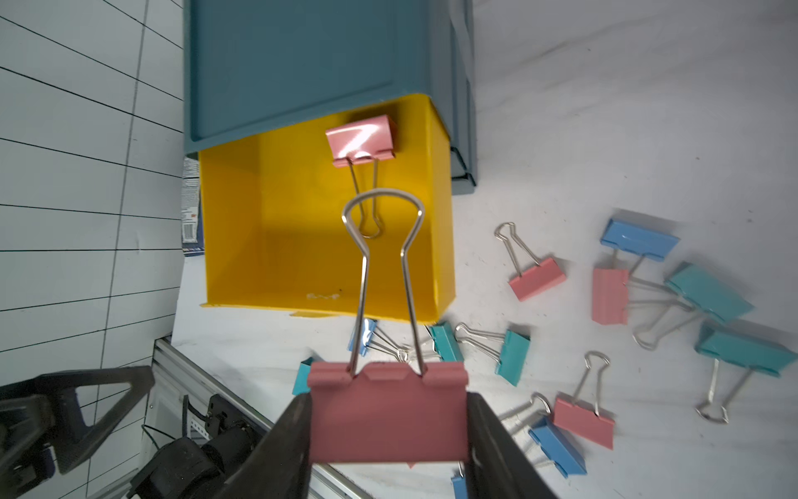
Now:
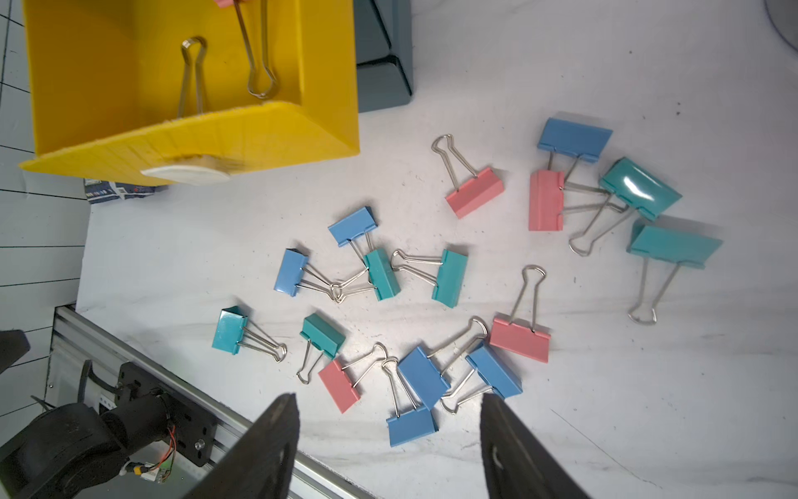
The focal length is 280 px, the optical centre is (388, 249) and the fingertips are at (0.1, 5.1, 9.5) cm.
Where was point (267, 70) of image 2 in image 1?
[378, 223]
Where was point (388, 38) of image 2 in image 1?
[464, 164]
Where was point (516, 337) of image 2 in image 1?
[579, 418]
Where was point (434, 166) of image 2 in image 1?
[497, 250]
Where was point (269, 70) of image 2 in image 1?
[379, 223]
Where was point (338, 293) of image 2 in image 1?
[405, 357]
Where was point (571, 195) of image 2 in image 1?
[635, 290]
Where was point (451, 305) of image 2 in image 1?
[514, 382]
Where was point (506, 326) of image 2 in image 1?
[569, 407]
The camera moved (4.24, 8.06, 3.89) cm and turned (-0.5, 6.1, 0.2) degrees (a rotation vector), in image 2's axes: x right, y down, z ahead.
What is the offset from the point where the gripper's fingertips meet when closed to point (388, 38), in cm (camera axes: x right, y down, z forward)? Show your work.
In image 1: (464, 164)
Lens distortion: small
Without the rotation = (464, 164) rotated by (0.5, -6.1, -0.2) degrees = (433, 163)
Shift in y = 163 - 38 = 125 px
Pixels from centre = 163 - 249 = -86 px
Depth = (focal length × move down - pixels from centre × move ahead) / shift = (280 × 8.06 - (-86) × 3.89) / 125 = (2256.8 - (-334.54)) / 125 = 2591.34 / 125 = 20.7 cm
Right of the camera ≈ 0.0 cm
Down from the camera ≈ -14.6 cm
Offset = (right, down, depth) - fingertips = (0.0, -14.6, 20.7) - (0.1, 5.1, 9.5) = (-0.1, -19.7, 11.2) cm
Would closing now pinch that exact spot? no
